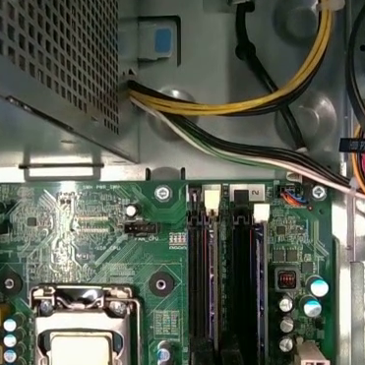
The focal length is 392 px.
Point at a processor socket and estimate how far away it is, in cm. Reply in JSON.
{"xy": [80, 357], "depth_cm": 18.2}
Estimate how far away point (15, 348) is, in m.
0.185
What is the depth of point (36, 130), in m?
0.103
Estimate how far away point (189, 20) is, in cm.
19.6
